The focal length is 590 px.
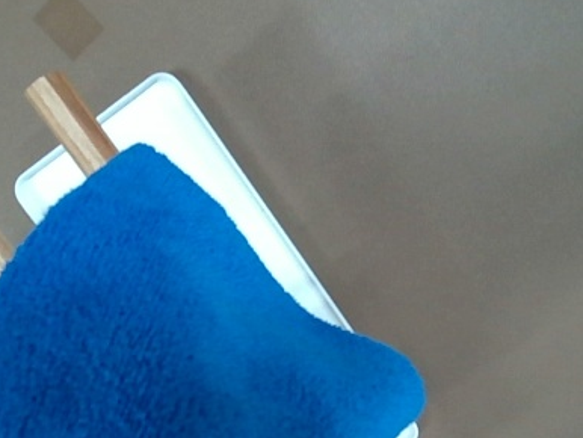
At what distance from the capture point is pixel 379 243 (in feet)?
1.029

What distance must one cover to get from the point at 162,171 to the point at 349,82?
7.98 inches

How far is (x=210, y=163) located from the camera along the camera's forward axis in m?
0.303

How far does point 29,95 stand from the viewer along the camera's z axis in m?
0.197

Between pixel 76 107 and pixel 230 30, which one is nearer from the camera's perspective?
pixel 76 107

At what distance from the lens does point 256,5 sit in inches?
11.80

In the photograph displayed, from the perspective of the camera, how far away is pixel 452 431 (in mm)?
326

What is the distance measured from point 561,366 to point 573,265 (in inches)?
2.23

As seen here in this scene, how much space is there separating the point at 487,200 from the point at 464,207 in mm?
12

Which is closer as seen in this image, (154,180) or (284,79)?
(154,180)

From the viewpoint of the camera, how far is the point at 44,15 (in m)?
0.301

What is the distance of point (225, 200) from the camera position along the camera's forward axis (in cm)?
30.6

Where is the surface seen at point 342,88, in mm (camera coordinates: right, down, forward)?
(25, -66, 304)

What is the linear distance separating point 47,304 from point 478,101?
263 mm

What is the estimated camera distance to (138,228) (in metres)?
0.103

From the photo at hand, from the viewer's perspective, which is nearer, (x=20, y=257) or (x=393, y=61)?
(x=20, y=257)

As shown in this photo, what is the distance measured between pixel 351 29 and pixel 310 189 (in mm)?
82

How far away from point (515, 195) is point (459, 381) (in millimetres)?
105

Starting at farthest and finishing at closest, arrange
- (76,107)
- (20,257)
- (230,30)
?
(230,30) → (76,107) → (20,257)

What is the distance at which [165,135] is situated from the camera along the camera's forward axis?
0.991 ft

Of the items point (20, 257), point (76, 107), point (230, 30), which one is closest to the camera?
point (20, 257)

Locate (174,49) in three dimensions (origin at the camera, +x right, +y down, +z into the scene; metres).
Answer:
(-0.060, -0.086, 0.302)

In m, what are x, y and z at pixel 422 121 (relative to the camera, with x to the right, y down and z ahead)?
(0.066, -0.049, 0.306)
